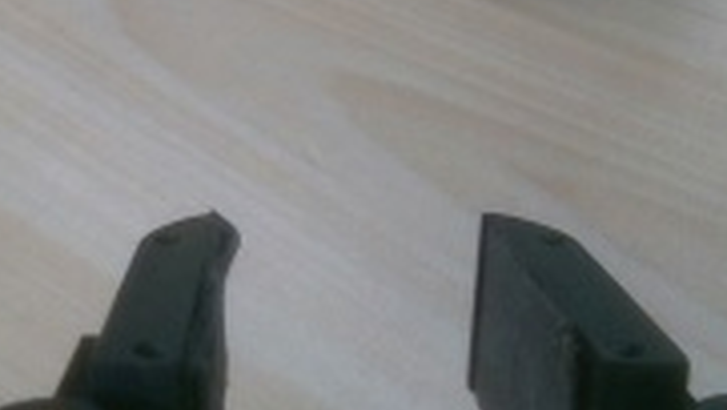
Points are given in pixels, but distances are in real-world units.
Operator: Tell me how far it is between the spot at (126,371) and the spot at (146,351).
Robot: I'd say 0.3 centimetres.
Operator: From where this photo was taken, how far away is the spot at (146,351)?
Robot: It's about 7.4 centimetres away.
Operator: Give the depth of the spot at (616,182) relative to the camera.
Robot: Looks like 17.7 centimetres.
